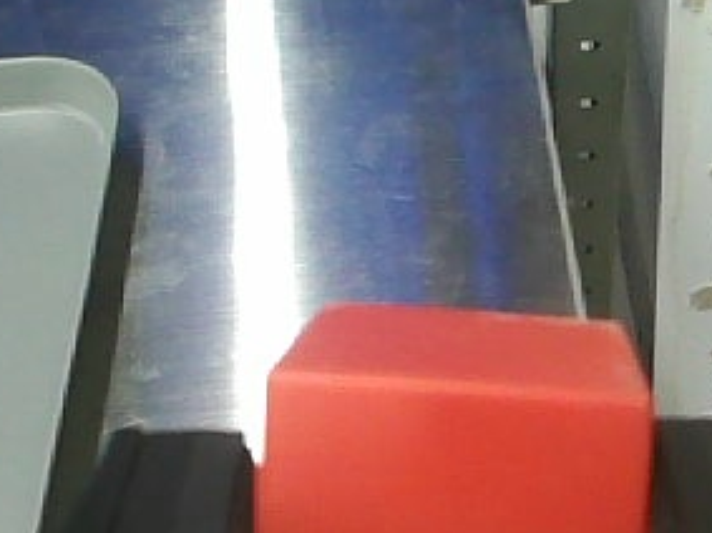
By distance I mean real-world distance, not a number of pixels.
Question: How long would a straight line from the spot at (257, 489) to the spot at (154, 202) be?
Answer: about 11.6 inches

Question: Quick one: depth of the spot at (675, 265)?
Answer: about 38.6 inches

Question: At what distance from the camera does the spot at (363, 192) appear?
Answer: about 15.0 inches

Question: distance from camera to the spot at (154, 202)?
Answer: about 15.3 inches

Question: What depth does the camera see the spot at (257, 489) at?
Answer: about 4.0 inches

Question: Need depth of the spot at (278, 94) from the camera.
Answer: about 16.4 inches

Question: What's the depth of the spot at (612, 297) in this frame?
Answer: about 42.7 inches

